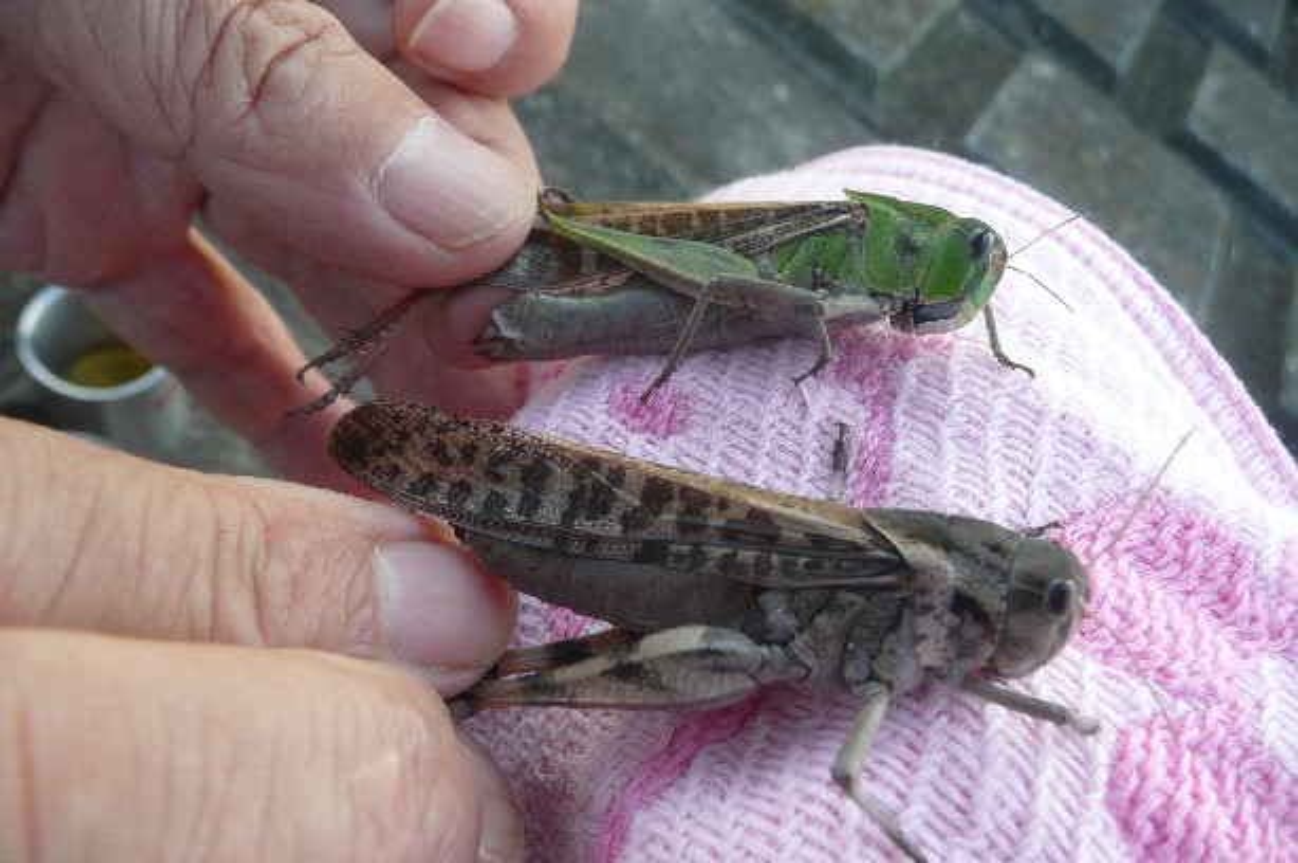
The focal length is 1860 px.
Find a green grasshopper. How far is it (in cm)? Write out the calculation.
Pixel: (717, 280)
Edges: (299, 375), (1003, 254)
Apparent size = sqrt((1003 - 299)^2 + (375 - 254)^2) = 714 px
Actual size: about 5.3 cm
Depth = focal length * actual size / apparent size = 1860 * 5.3 / 714 = 13.8 cm
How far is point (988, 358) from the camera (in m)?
0.133
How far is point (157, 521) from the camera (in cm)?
10.2
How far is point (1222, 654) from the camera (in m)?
0.115
